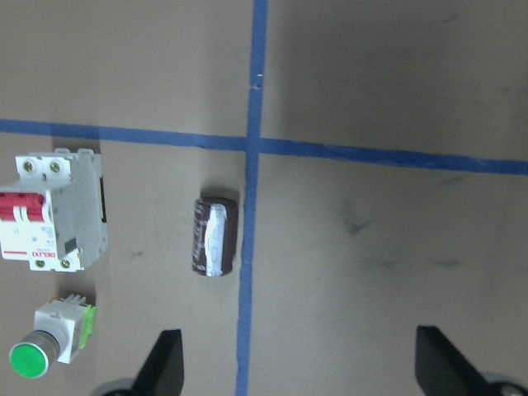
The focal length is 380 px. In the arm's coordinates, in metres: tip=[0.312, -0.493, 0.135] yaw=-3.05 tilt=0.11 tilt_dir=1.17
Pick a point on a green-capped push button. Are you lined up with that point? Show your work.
Green-capped push button: pixel (49, 342)
Going straight down, the gripper lands at: (292, 239)
Offset right in the picture ≈ -0.171 m
Offset up in the picture ≈ -0.064 m
Picture right, in the arm's axes = (cos(yaw), sin(yaw)) = (cos(-3.05), sin(-3.05)) = (-0.996, -0.091)
Picture up, in the arm's axes = (-sin(yaw), cos(yaw)) = (0.091, -0.996)
Move = offset right × picture right + offset up × picture up = -0.171 × (-0.996, -0.091) + (-0.064) × (0.091, -0.996) = (0.164, 0.079) m
New position = tip + move = (0.312, -0.493) + (0.164, 0.079) = (0.476, -0.414) m
Length of the move = √(0.164² + 0.079²) = 0.182 m
Lined up (within 0.02 m)? 0.182 ≥ 0.02, so no
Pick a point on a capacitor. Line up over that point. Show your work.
Capacitor: pixel (214, 235)
Going straight down, the gripper lands at: (292, 239)
Offset right in the picture ≈ -0.053 m
Offset up in the picture ≈ 0.012 m
Picture right, in the arm's axes = (cos(yaw), sin(yaw)) = (cos(-3.05), sin(-3.05)) = (-0.996, -0.091)
Picture up, in the arm's axes = (-sin(yaw), cos(yaw)) = (0.091, -0.996)
Move = offset right × picture right + offset up × picture up = -0.053 × (-0.996, -0.091) + 0.012 × (0.091, -0.996) = (0.054, -0.007) m
New position = tip + move = (0.312, -0.493) + (0.054, -0.007) = (0.366, -0.500) m
Length of the move = √(0.054² + (-0.007)²) = 0.054 m
Lined up before moving (within 0.02 m)? 0.054 ≥ 0.02, so no
